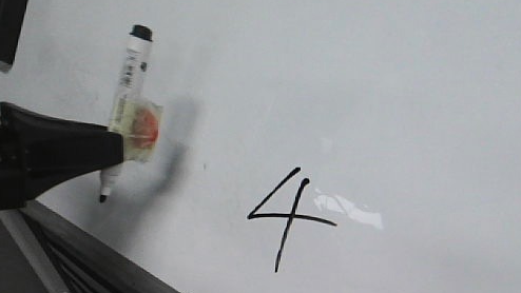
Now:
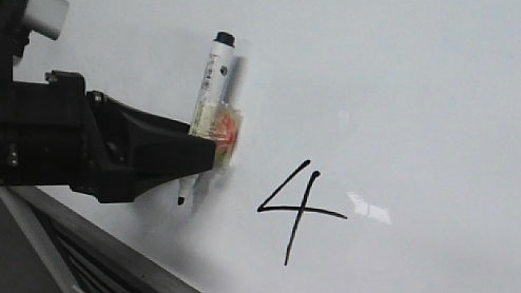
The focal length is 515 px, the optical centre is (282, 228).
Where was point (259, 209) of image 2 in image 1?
[250, 216]
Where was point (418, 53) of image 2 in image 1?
[405, 61]
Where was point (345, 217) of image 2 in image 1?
[335, 224]
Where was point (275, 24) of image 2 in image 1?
[265, 32]
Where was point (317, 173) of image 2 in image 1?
[307, 180]
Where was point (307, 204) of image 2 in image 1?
[297, 212]
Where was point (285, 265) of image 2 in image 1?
[275, 271]
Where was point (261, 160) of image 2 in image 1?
[251, 167]
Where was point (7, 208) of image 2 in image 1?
out of view
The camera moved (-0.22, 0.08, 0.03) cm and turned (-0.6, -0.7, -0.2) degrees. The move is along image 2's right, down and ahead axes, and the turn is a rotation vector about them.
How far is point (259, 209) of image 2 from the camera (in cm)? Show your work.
In image 1: (250, 216)
Lens distortion: small
With the camera's turn undone = (250, 216) rotated by (0.6, 0.7, 0.2) degrees = (256, 211)
Shift in x = 256 - 259 = -3 px, too small to triangulate
Depth by eye ~ 36.8 cm
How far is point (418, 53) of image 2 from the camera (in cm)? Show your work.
In image 1: (405, 61)
Lens distortion: small
With the camera's turn undone = (405, 61) rotated by (0.6, 0.7, 0.2) degrees = (413, 55)
Shift in x = 413 - 418 = -5 px, too small to triangulate
Depth by eye ~ 29.2 cm
